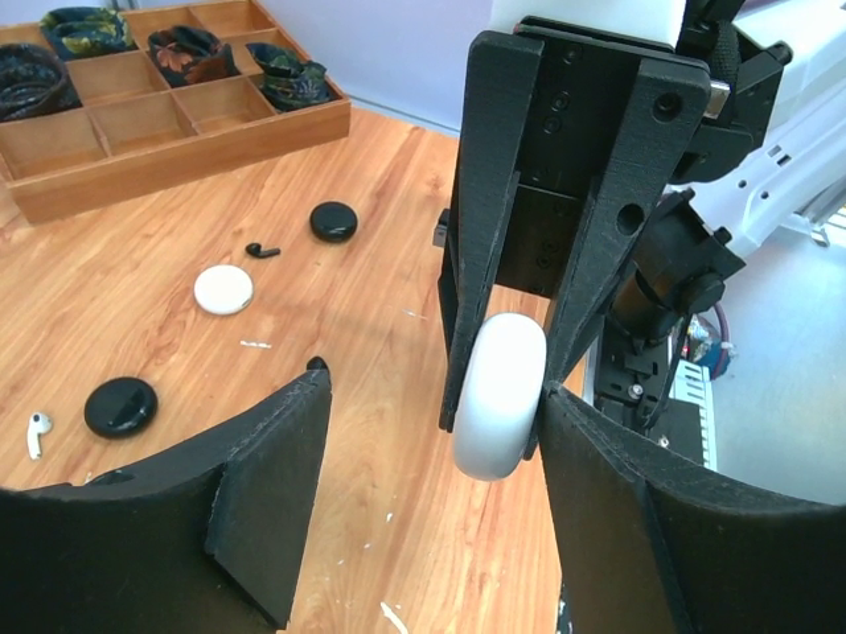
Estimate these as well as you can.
what's the forward distance to the white earbud seen at column 40, row 422 from the fingertips along the gripper's axis
Measure in millimetres. 94mm.
Looking at the image, how far left or right of the fingertips is the black earbud seen at column 254, row 250? Measure in millimetres. 177mm to the left.
My fingers vs the white earbud seen at column 40, row 422: how far apart, left to right? Measure in millimetres. 285mm to the left.
In gripper-forward terms, how far away is the black earbud seen at column 254, row 250 from the tips? Measure in millimetres. 289mm.
